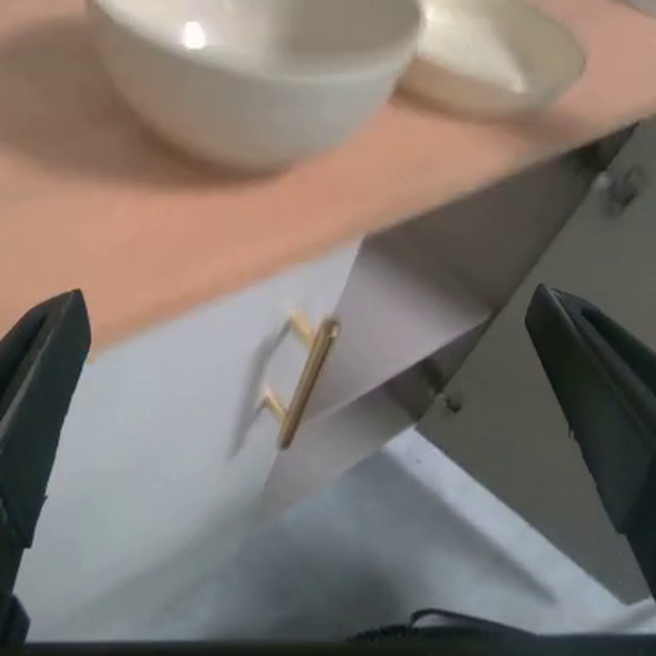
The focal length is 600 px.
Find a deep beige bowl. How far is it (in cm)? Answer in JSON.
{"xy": [256, 79], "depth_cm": 20.2}
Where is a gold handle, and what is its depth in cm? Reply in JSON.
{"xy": [319, 338], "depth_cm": 34.8}
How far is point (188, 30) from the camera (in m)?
0.29
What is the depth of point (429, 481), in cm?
104.0
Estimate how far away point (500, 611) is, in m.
0.94
